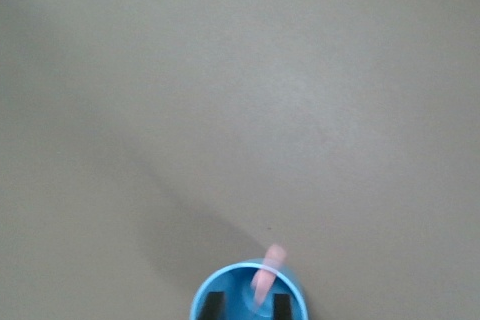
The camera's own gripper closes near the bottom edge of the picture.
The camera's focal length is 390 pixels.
the pink chopstick seen at (x=268, y=275) distance along gripper axis (meters)	0.122
